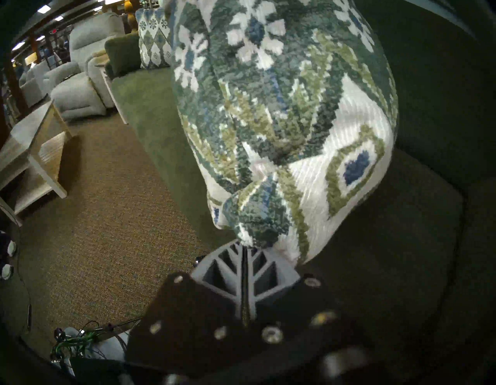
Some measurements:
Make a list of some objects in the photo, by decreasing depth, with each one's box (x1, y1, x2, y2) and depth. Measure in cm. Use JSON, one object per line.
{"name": "gray recliner chair", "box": [44, 12, 124, 120], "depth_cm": 158.7}
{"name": "white end table", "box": [95, 54, 128, 125], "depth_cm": 143.2}

